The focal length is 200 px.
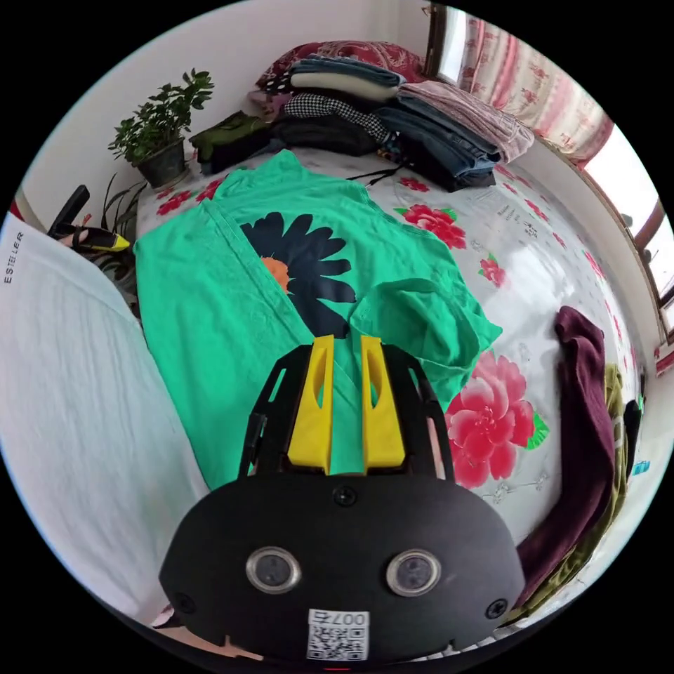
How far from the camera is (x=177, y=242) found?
14.59 inches

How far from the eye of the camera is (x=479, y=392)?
0.278 m

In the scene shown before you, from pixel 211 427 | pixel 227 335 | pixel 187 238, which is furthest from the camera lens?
pixel 187 238

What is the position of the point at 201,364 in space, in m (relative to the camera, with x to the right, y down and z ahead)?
(-0.224, 0.032, 0.277)

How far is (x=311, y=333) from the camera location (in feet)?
0.992

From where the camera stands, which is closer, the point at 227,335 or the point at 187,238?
the point at 227,335

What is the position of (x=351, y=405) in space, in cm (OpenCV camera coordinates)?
(1.8, 8.5, 26.8)

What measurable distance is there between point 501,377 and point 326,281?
1.204ft

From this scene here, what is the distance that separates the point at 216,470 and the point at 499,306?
0.601 m

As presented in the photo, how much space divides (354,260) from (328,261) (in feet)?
0.160

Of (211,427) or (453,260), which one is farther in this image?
(453,260)

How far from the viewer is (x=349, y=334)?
0.303 m

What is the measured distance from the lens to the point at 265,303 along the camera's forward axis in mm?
318

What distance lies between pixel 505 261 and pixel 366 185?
44.7 centimetres

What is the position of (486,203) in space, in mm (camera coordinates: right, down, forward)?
(561, -533, 500)

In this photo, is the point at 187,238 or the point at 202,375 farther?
the point at 187,238

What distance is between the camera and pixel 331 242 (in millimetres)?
364

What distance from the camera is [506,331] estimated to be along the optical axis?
31.9cm

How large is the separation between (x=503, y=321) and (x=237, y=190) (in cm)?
77.6

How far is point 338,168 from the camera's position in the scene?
1.664 ft

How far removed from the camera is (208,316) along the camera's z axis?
305mm

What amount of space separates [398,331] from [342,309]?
0.312 feet

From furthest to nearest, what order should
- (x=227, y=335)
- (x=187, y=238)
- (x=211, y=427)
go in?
(x=187, y=238) → (x=227, y=335) → (x=211, y=427)
